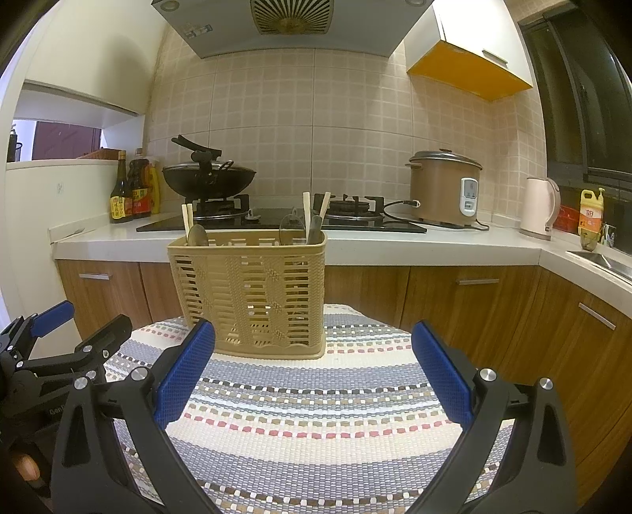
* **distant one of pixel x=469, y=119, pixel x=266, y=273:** pixel x=469, y=119
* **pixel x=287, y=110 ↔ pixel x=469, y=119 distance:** 35.4 inches
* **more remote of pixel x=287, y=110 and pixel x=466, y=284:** pixel x=287, y=110
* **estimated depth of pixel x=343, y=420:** 7.5 inches
